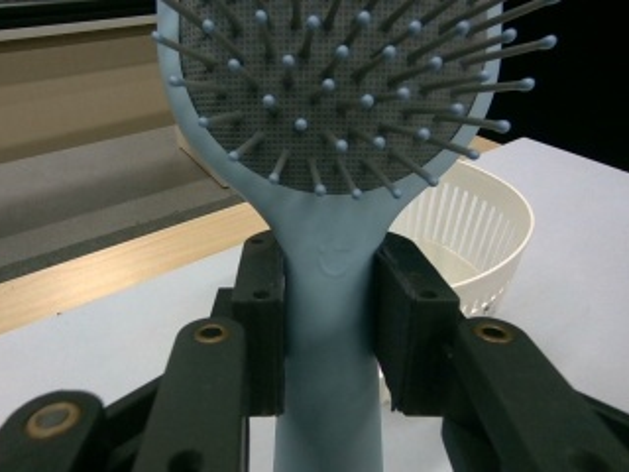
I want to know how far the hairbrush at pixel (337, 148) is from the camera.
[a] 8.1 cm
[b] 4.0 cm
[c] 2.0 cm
a
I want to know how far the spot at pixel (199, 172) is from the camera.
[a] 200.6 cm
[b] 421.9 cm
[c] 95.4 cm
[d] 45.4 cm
a
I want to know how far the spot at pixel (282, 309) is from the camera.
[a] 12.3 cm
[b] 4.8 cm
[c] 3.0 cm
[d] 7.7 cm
d
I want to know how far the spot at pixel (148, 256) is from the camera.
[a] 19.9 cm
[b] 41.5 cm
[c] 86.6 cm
b
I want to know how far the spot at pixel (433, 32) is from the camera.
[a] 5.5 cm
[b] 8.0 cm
b
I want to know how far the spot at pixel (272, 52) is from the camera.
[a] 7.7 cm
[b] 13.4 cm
a
